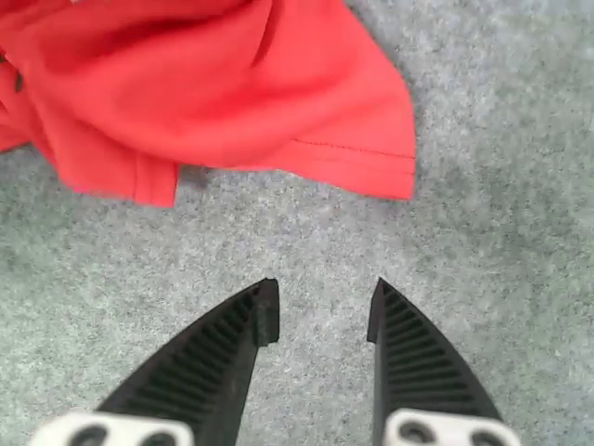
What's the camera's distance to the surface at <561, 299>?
0.223m
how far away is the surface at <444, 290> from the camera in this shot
0.217m
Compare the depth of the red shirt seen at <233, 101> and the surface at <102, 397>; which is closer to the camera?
the red shirt seen at <233, 101>
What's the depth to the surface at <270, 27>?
0.164m
